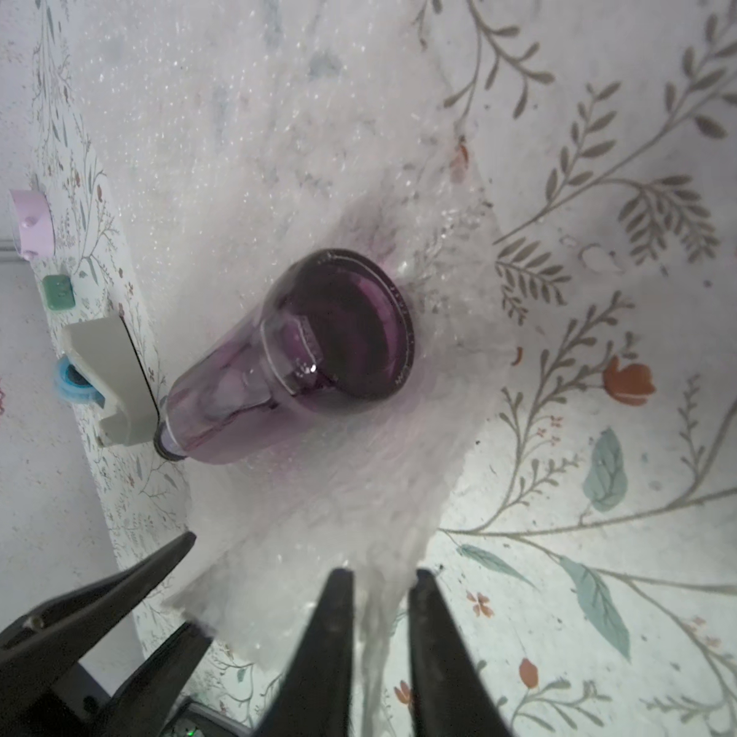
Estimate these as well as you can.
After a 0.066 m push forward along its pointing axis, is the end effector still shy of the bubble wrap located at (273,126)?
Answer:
yes
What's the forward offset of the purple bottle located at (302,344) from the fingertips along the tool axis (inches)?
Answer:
2.1 in
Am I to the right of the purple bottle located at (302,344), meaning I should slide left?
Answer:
yes
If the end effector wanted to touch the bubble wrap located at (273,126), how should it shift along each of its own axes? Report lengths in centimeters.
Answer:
left by 5.3 cm, up by 9.3 cm and forward by 15.8 cm
